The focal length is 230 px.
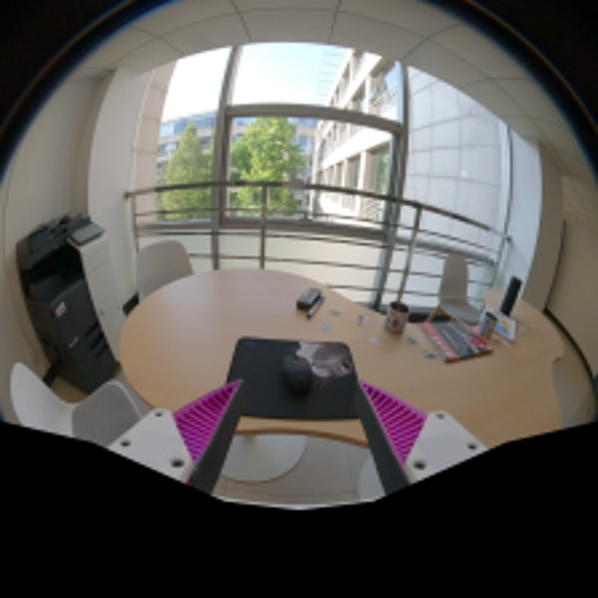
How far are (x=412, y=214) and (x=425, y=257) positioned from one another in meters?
0.445

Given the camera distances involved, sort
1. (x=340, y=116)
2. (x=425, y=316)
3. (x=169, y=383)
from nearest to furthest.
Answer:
(x=169, y=383) → (x=340, y=116) → (x=425, y=316)

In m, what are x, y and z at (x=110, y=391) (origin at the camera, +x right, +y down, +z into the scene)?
(-0.750, 0.369, 0.630)

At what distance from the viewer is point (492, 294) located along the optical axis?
1110 millimetres

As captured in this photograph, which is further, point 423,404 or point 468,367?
point 468,367

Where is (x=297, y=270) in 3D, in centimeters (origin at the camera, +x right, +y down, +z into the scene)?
(-1.5, -24.0, 204.2)

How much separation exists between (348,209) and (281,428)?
1.803 metres

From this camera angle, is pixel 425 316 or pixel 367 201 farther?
pixel 425 316

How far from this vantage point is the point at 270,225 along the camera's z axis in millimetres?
1882

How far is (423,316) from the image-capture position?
7.269 feet

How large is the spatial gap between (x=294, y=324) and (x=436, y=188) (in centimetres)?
196.2

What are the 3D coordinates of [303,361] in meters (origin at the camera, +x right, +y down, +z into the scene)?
(0.008, 0.140, 0.505)

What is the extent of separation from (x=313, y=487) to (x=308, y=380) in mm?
813

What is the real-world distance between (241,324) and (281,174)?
1.497 metres

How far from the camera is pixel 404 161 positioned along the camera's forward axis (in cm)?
157.5

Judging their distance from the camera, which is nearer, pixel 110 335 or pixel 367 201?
pixel 110 335

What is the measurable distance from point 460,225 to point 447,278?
2.559ft

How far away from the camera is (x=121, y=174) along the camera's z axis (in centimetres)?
139.2

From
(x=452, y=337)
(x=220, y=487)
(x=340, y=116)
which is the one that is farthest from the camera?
(x=340, y=116)

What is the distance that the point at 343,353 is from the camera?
0.594 m

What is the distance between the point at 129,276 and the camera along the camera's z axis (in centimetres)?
185.9

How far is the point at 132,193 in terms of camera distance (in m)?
1.562

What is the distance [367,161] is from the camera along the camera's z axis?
167.1 cm
